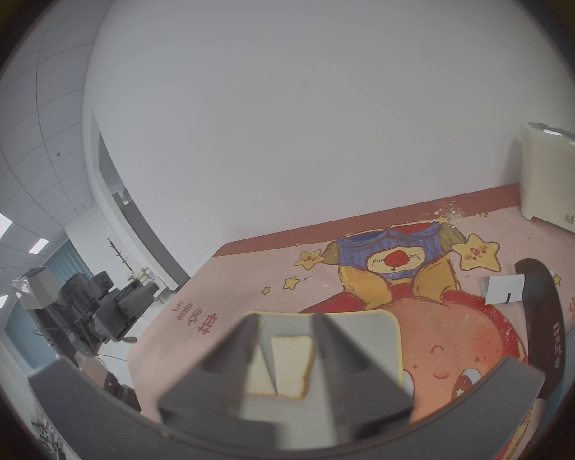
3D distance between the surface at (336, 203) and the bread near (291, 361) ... 358 mm
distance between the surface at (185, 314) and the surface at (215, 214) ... 397 mm
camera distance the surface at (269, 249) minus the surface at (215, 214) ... -156 mm
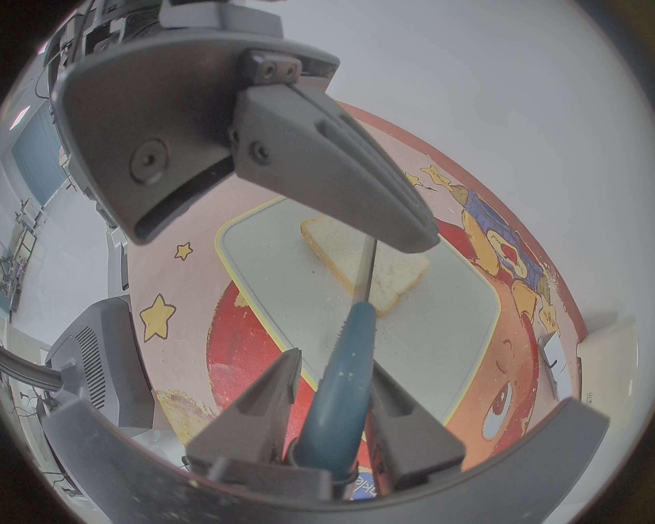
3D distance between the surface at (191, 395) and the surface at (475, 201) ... 456 mm
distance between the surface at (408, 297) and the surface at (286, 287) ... 104 mm
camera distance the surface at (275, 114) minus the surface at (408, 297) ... -110 mm
